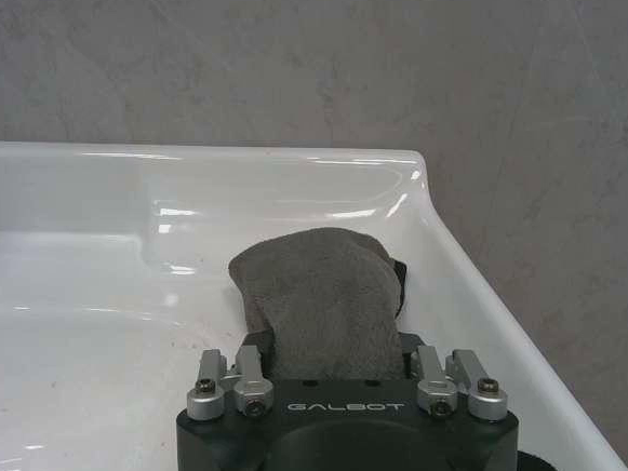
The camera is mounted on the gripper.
Compute the depth of the surface at (574, 330) in camera coordinates. Use meters. Roughly is fine.
~0.48 metres
The surface at (414, 140) or the surface at (296, 23), farther from camera?
the surface at (414, 140)
Is the gap between the camera and the surface at (146, 321) smaller than 0.2 metres?
no
depth of the surface at (22, 83)
Use meters. Roughly is fine.
~0.31 metres
How far is the surface at (22, 83) away from the surface at (566, 359) in meters? Roughly is fine.
~0.61 metres
